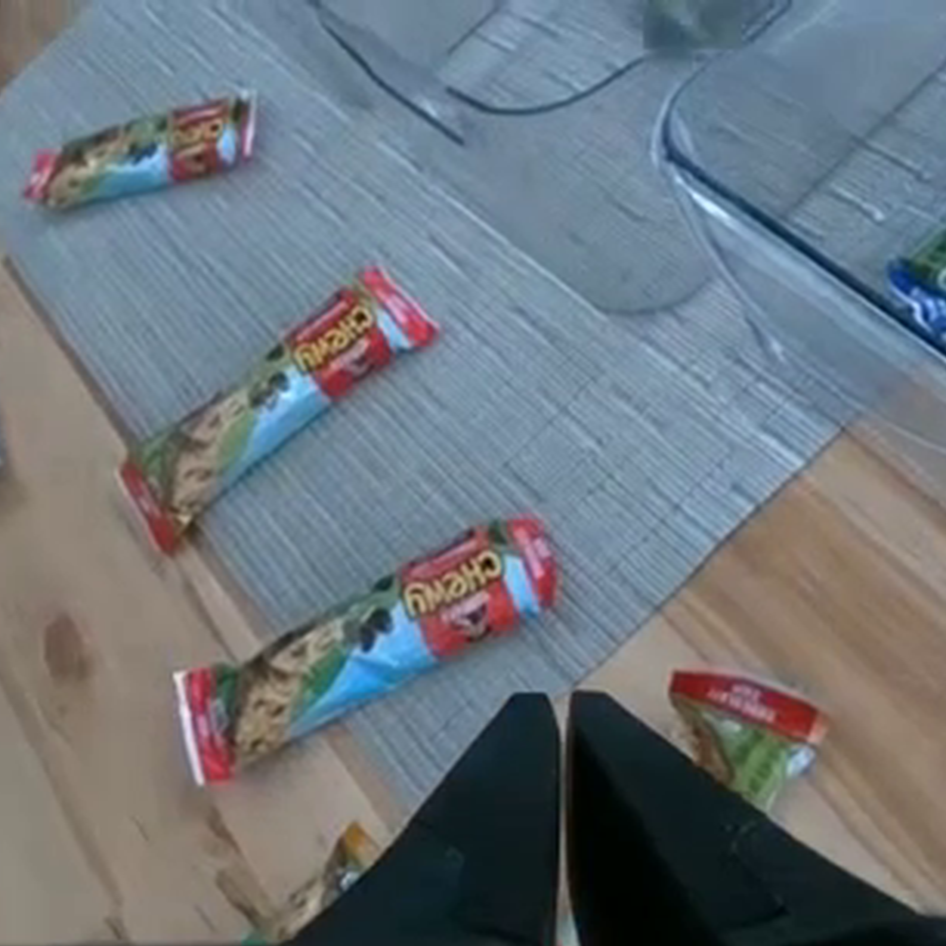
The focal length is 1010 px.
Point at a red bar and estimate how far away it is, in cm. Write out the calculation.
Position in the image: (357, 656)
Edges: (184, 736), (555, 552)
Apparent size = sqrt((555 - 184)^2 + (736 - 552)^2) = 414 px
True size: about 13.5 cm
Distance = focal length * true size / apparent size = 1010 * 13.5 / 414 = 32.9 cm
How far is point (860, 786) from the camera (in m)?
0.261
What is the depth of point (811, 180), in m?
0.335
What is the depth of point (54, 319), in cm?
46.4
